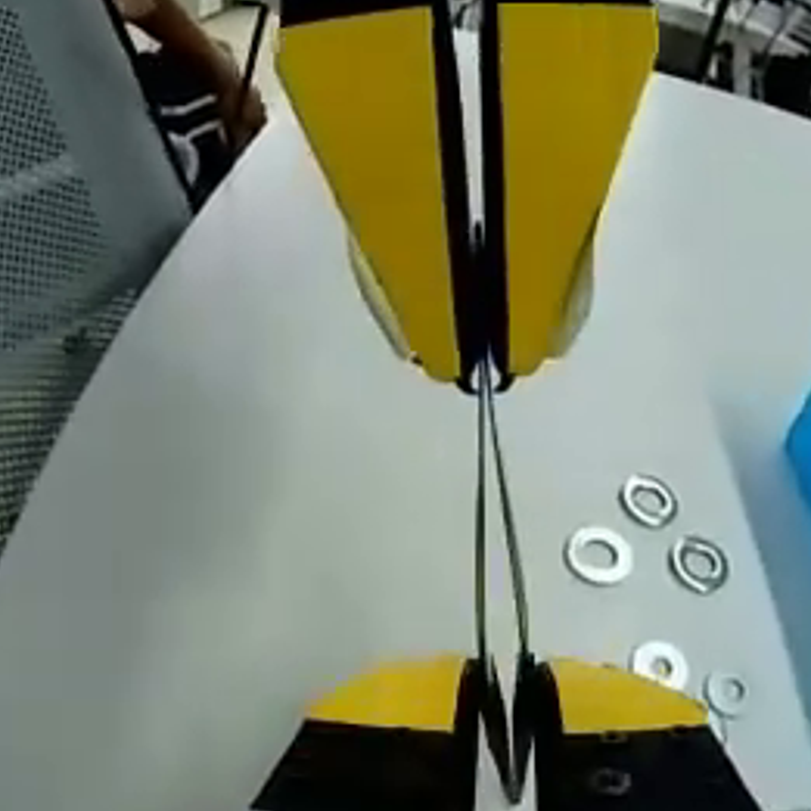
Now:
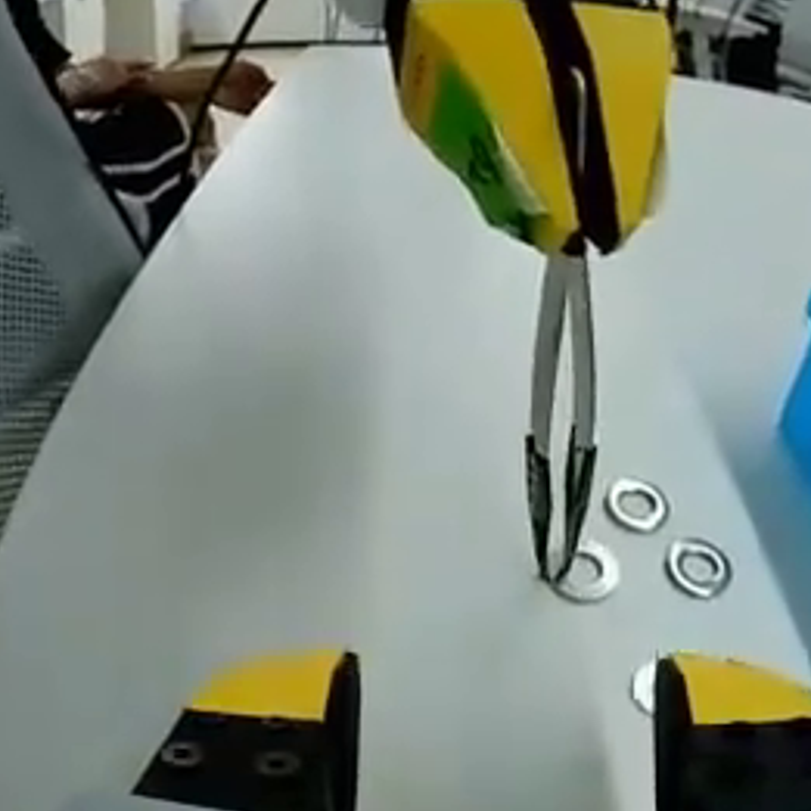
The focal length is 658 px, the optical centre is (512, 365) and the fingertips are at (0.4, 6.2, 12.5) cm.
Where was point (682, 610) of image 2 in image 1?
[680, 601]
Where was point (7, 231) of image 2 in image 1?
[61, 160]
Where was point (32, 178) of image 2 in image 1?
[89, 113]
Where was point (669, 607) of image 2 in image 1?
[669, 597]
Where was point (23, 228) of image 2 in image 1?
[75, 159]
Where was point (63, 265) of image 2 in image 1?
[110, 197]
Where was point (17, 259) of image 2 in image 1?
[68, 189]
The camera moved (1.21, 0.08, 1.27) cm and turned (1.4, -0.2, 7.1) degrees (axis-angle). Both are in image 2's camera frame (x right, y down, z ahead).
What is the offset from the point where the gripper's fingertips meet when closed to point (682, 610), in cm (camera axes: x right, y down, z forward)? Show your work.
In image 1: (680, 601)
Lens distortion: too large to triangulate
Depth by eye: about 15.9 cm
Right of the camera: about 4.4 cm
Down from the camera: about 6.4 cm
Offset = (right, down, depth) - fingertips = (4.4, 6.4, 15.9) - (0.4, 6.2, 12.5) = (4.0, 0.2, 3.4) cm
Between the fingers? no
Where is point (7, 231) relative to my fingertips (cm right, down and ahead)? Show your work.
In image 1: (61, 160)
Lens distortion: too large to triangulate
Depth by eye: about 20.7 cm
Right of the camera: about -20.6 cm
Down from the camera: about -5.5 cm
Offset = (right, down, depth) - fingertips = (-20.6, -5.5, 20.7) - (0.4, 6.2, 12.5) = (-21.0, -11.7, 8.2) cm
Between the fingers? no
